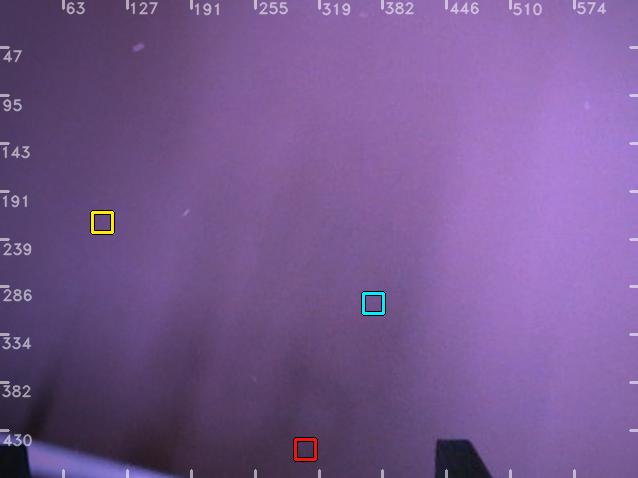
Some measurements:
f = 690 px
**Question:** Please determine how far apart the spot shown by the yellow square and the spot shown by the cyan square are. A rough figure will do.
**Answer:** ~7 inches

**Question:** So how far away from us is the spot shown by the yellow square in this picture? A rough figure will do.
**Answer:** ~15 inches

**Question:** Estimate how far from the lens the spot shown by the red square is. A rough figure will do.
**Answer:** ~16 inches

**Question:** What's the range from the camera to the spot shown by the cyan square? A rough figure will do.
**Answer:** ~17 inches

